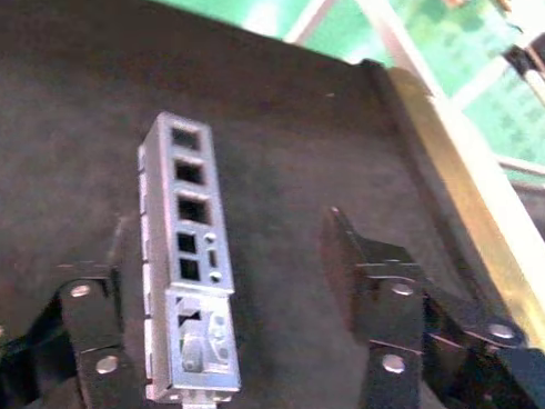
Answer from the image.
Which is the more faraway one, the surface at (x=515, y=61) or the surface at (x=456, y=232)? I think the surface at (x=515, y=61).
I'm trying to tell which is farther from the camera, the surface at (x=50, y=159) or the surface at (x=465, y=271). My answer is the surface at (x=465, y=271).
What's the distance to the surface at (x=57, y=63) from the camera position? It's roughly 23.4 cm from the lens.
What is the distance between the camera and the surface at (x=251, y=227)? Close to 26.0 cm.
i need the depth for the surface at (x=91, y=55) I'd estimate 25.1 cm.
